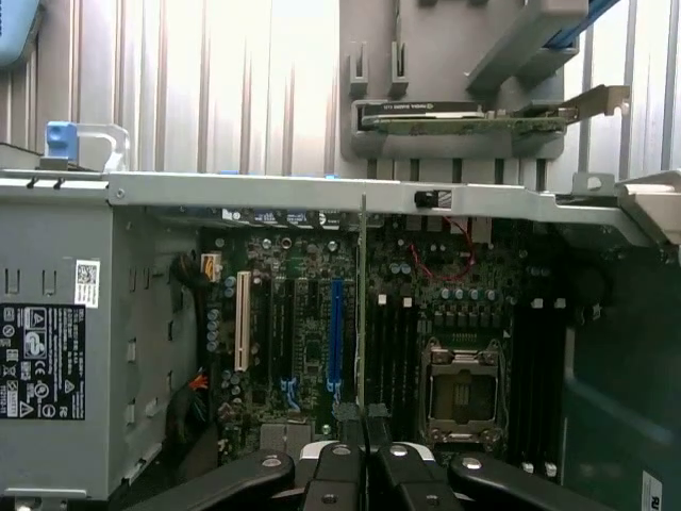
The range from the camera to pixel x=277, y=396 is 37.6 cm.
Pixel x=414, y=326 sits 37.2 cm from the camera.
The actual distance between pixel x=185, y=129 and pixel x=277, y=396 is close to 25.9 cm.
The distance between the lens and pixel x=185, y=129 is 38.5 cm.
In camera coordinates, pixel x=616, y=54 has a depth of 39.1 cm.
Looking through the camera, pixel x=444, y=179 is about 39.1 cm away.
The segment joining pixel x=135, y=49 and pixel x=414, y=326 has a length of 36.0 cm.
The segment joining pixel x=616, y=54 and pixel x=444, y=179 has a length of 20.2 cm.
